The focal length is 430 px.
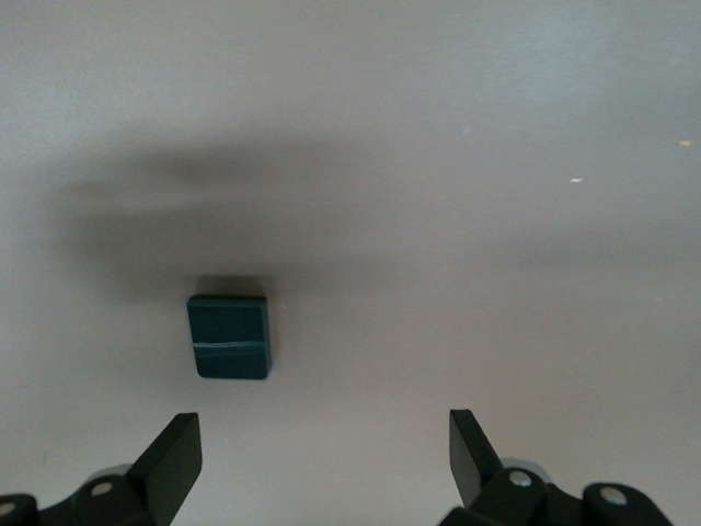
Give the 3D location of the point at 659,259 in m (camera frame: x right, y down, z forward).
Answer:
(0.263, -0.005, 0.360)

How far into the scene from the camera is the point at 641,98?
317mm

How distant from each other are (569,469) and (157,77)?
0.540m

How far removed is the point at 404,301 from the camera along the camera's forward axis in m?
0.388

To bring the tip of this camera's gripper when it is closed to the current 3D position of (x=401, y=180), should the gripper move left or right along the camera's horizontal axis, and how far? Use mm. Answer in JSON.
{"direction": "right", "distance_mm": 51}

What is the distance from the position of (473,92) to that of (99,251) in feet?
1.156

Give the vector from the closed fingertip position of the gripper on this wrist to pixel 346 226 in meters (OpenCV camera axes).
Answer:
(0.005, -0.093, 0.202)

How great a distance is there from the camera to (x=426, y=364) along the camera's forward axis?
0.409 m

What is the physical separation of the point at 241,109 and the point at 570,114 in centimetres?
25.7

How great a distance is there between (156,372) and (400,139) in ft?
1.079

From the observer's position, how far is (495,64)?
31.5 cm

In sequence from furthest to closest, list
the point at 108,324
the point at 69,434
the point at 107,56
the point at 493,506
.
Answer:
the point at 69,434
the point at 108,324
the point at 107,56
the point at 493,506

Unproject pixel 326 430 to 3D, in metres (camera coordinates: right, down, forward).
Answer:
(-0.028, 0.173, 0.444)

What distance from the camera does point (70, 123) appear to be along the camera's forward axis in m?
0.348

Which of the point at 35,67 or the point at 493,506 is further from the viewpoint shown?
the point at 35,67

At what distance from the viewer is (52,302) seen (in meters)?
0.407

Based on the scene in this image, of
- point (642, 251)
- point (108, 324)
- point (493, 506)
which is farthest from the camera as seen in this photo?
point (108, 324)

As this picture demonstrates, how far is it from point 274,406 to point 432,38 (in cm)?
36.5

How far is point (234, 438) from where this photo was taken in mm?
454

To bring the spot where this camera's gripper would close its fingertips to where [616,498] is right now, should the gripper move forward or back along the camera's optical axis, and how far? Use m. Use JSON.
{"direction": "back", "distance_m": 0.071}

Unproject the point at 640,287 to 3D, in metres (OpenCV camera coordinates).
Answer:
(0.253, 0.020, 0.370)

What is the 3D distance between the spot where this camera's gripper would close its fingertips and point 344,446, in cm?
31.6

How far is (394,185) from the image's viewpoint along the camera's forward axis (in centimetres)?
35.1

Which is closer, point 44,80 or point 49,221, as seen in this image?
point 44,80

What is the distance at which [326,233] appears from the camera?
0.369m

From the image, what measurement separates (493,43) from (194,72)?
22.9cm

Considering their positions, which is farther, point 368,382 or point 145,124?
point 368,382
